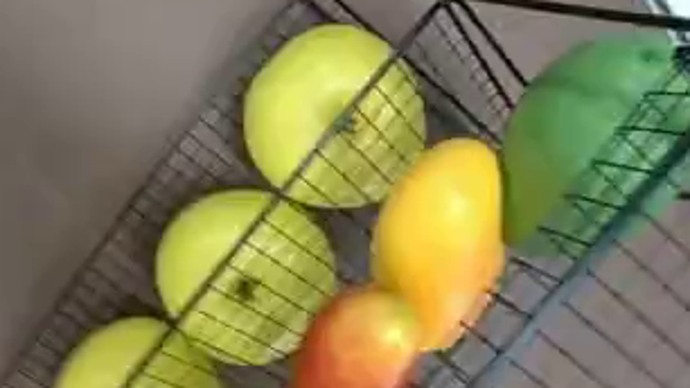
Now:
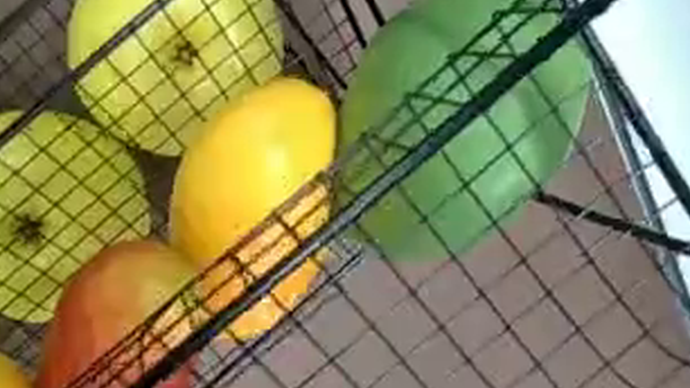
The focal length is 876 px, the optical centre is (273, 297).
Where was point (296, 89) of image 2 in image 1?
[462, 147]
